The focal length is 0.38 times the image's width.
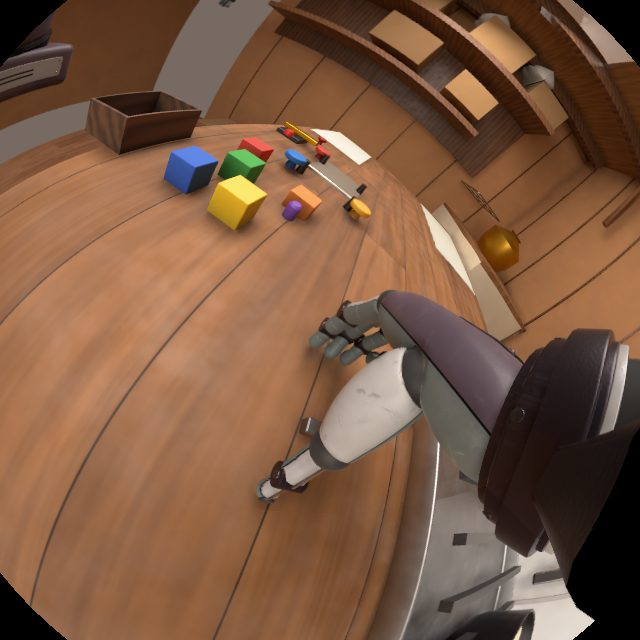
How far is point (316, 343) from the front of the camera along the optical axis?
0.712 feet

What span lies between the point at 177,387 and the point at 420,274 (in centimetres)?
56.1

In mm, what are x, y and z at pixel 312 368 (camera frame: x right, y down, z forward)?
(-7, 45, 224)

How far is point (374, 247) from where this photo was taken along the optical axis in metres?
0.462

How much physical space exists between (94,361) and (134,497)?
0.091 m

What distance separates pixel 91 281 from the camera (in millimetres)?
130

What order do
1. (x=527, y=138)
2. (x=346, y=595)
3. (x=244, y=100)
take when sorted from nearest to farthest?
(x=346, y=595) → (x=527, y=138) → (x=244, y=100)

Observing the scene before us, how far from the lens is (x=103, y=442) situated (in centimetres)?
9.4

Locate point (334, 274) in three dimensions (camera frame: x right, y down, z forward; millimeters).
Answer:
(19, -61, 325)

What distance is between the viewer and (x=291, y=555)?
12.0 centimetres

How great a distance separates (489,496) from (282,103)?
274.8cm

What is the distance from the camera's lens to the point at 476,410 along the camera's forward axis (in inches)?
2.01

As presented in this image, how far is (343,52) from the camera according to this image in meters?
1.218

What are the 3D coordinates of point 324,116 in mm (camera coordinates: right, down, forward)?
(42, -1897, 1741)

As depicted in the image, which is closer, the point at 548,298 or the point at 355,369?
the point at 355,369

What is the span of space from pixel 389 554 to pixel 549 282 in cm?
192.2

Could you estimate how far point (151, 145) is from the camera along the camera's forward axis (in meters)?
0.234

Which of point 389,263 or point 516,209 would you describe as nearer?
point 389,263

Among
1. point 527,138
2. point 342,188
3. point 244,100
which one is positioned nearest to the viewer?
point 342,188

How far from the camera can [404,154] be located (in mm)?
1807

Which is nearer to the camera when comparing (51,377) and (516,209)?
(51,377)

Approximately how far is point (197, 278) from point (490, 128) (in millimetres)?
2566

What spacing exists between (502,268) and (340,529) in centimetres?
181.1
